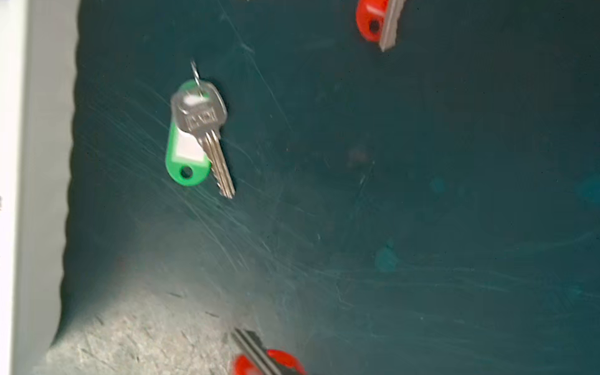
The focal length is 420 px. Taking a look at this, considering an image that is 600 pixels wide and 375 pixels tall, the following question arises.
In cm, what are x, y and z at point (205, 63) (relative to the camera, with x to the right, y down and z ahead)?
(-4.7, -5.6, 21.4)

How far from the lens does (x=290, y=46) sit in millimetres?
217

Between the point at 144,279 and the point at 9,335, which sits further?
the point at 144,279

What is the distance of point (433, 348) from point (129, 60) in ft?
0.70

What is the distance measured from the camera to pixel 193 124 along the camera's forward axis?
0.21 metres

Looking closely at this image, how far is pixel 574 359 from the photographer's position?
23.7cm

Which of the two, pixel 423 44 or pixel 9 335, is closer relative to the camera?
pixel 9 335

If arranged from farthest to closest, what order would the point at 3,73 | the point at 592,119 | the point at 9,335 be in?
the point at 592,119 > the point at 3,73 > the point at 9,335

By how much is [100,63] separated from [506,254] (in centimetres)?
23.1

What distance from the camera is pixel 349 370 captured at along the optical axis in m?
0.23

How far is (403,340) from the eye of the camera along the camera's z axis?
9.01 inches

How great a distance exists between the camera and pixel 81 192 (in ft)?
0.70

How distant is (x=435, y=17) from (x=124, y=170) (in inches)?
6.77

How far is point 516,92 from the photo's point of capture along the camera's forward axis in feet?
0.74

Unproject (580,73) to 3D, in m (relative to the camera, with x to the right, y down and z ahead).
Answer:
(0.144, -0.054, 0.227)

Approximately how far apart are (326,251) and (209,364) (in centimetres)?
8.7

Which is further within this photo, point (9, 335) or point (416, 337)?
point (416, 337)

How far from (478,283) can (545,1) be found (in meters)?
0.14

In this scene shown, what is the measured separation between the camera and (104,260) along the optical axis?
0.21m

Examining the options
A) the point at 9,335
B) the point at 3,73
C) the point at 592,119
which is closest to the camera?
the point at 9,335

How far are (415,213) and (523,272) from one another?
0.228 feet

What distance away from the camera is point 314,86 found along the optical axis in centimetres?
21.9

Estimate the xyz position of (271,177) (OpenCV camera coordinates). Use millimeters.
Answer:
(-15, -4, 219)
